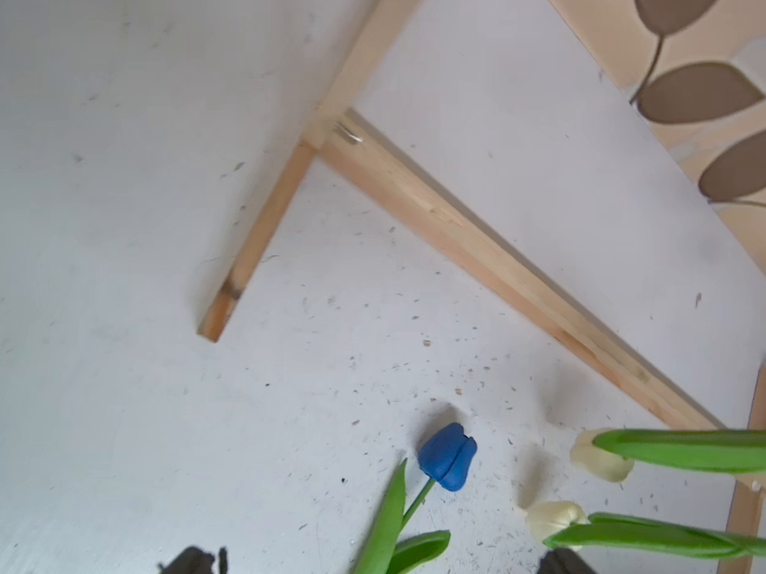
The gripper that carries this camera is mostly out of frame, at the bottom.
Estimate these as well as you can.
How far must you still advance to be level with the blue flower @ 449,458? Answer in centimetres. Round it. Roughly 15 centimetres
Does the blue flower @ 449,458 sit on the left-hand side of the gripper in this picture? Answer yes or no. No
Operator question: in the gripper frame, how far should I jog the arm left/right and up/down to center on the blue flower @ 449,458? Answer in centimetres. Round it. Right 5 centimetres / down 11 centimetres
